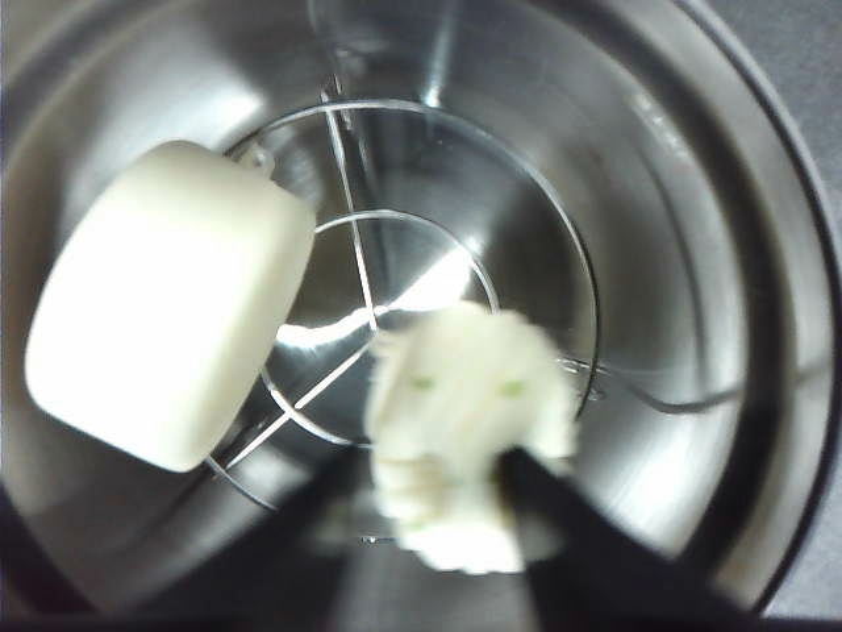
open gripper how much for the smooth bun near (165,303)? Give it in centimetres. About 4.1 centimetres.
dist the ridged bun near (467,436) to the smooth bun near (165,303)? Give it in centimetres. About 5.7 centimetres.
